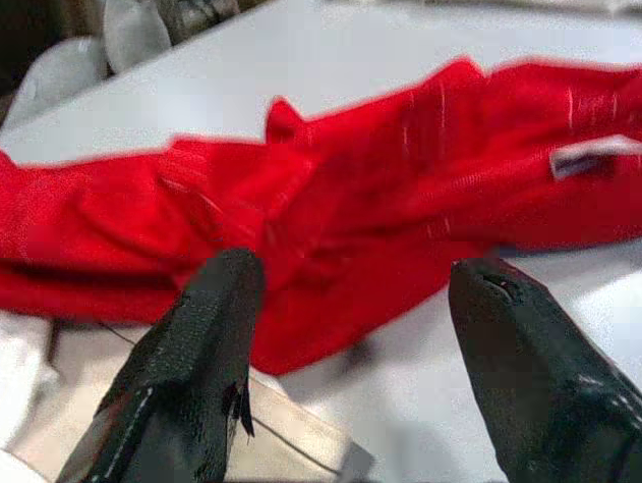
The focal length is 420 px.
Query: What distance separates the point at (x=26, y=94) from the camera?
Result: About 94.0 cm.
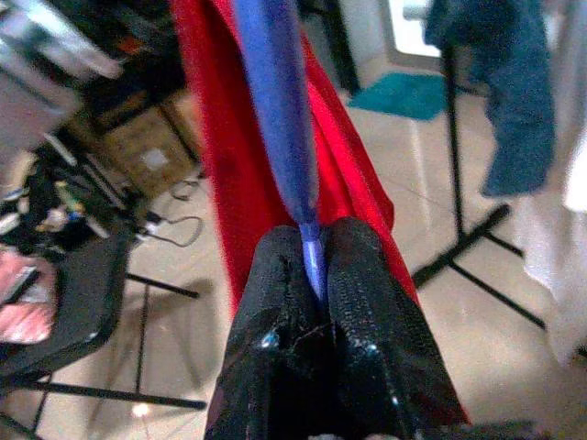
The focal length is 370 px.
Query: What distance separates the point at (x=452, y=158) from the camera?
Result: About 72.0 cm.
